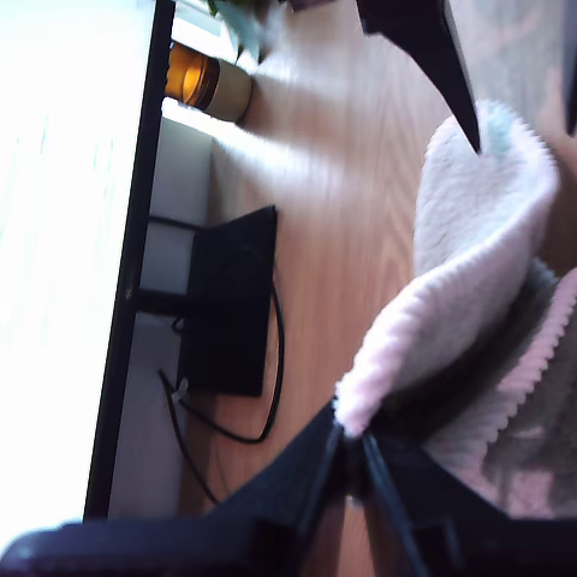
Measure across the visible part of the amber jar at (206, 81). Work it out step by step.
Physical size ≈ 5.3 cm
Opposite edges: (196, 107), (215, 59)
Size in pixels = √((215 - 196)² + (107 - 59)²) = 52 px
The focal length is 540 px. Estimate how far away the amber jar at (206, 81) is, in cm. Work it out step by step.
Distance from the camera = focal length · physical size / size in pixels = 540 · 5.3 / 52 = 55.0 cm
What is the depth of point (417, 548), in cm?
7.1
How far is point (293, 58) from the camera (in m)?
0.532
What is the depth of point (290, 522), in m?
0.076
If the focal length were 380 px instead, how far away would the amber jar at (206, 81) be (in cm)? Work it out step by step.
Distance from the camera = focal length · physical size / size in pixels = 380 · 5.3 / 52 = 38.7 cm
